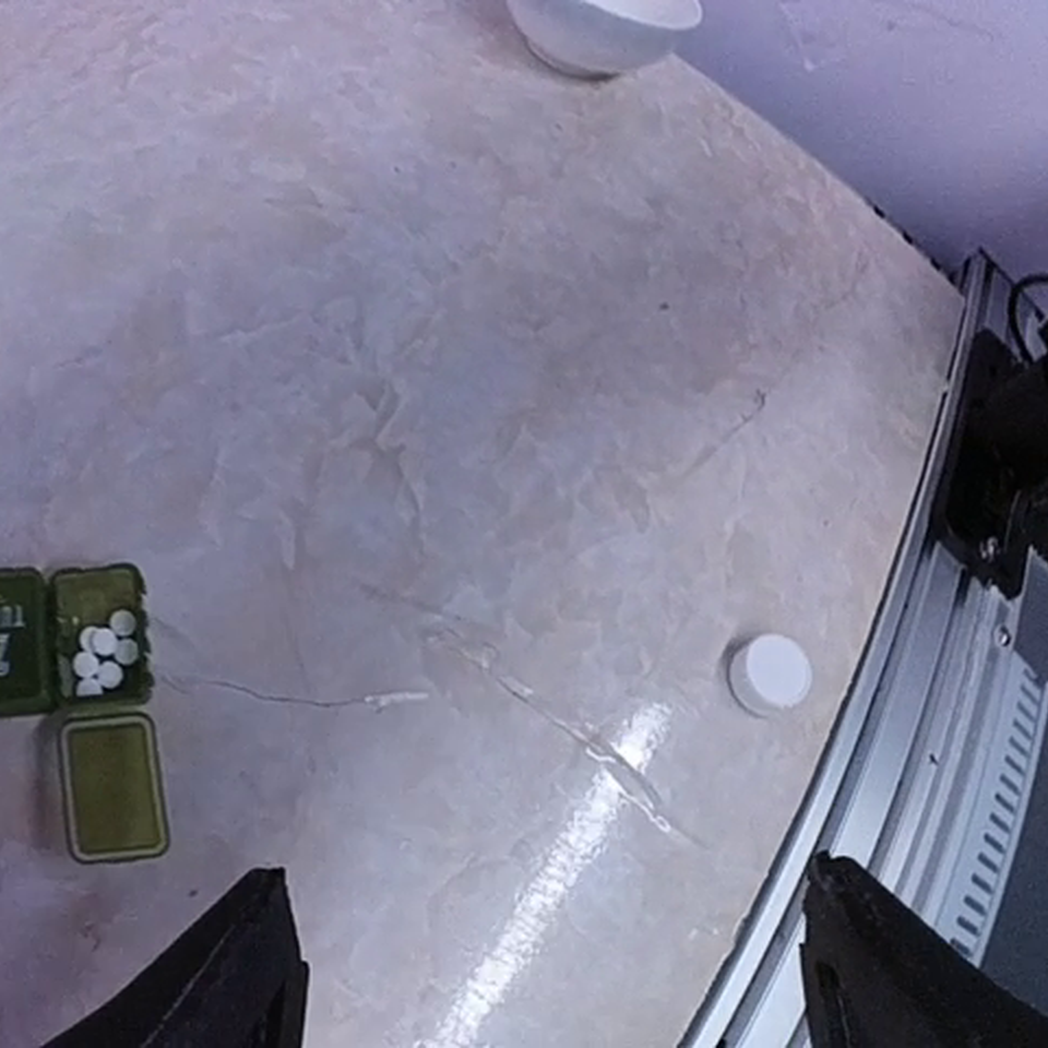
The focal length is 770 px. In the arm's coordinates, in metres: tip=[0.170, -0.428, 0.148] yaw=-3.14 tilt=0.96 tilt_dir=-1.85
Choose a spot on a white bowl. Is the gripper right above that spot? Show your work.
White bowl: pixel (586, 38)
Going straight down, the gripper lands at: (380, 884)
Error right in the image ≈ 0.067 m
Error up in the image ≈ 0.401 m
Image right, in the arm's axes = (cos(yaw), sin(yaw)) = (cos(-3.14), sin(-3.14)) = (-1.000, -0.002)
Image up, in the arm's axes = (-sin(yaw), cos(yaw)) = (0.002, -1.000)
Move = error right · image right + error up · image up = 0.067 · (-1.000, -0.002) + 0.401 · (0.002, -1.000) = (-0.066, -0.401) m
Goal = tip + move = (0.170, -0.428) + (-0.066, -0.401) = (0.104, -0.829) m
Length of the move = √((-0.066)² + (-0.401)²) = 0.406 m
Lined up (within 0.02 m)? 0.406 ≥ 0.02, so no
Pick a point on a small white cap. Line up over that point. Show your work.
Small white cap: pixel (769, 671)
Going straight down, the gripper lands at: (380, 884)
Error right in the image ≈ 0.145 m
Error up in the image ≈ 0.076 m
Image right, in the arm's axes = (cos(yaw), sin(yaw)) = (cos(-3.14), sin(-3.14)) = (-1.000, -0.002)
Image up, in the arm's axes = (-sin(yaw), cos(yaw)) = (0.002, -1.000)
Move = error right · image right + error up · image up = 0.145 · (-1.000, -0.002) + 0.076 · (0.002, -1.000) = (-0.145, -0.076) m
Goal = tip + move = (0.170, -0.428) + (-0.145, -0.076) = (0.025, -0.504) m
Length of the move = √((-0.145)² + (-0.076)²) = 0.164 m
Lined up to begin with (within 0.02 m)? 0.164 ≥ 0.02, so no
